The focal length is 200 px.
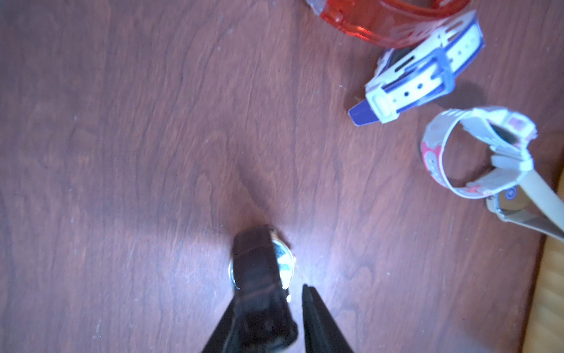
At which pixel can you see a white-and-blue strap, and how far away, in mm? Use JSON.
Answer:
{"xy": [427, 67], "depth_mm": 87}

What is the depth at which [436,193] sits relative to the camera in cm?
14.9

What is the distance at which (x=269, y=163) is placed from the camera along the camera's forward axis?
0.125 metres

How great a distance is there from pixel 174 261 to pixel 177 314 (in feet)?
0.121

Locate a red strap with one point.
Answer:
(382, 21)

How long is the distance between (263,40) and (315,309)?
0.130 meters

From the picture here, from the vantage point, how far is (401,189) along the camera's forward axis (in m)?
0.144

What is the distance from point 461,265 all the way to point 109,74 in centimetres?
27.6

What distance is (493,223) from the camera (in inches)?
6.32

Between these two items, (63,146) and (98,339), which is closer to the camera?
(63,146)

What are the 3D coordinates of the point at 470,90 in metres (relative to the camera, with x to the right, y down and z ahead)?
(0.134, -0.058, 0.138)

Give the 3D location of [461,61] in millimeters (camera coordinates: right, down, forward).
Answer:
(83, -50, 89)

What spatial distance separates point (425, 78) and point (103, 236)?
18.9 cm

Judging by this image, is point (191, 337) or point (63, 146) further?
point (191, 337)

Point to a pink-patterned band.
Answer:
[451, 153]

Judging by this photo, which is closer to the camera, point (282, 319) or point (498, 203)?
point (282, 319)

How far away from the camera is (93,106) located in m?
0.107

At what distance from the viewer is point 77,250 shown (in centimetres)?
11.8

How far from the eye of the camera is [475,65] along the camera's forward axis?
135 mm

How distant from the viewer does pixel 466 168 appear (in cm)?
14.9
